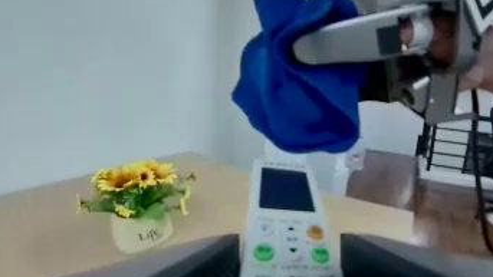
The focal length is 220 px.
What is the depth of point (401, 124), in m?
3.508
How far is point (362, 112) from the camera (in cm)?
378.2
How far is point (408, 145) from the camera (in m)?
3.465
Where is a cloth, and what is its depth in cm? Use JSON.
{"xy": [298, 83], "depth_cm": 14.7}
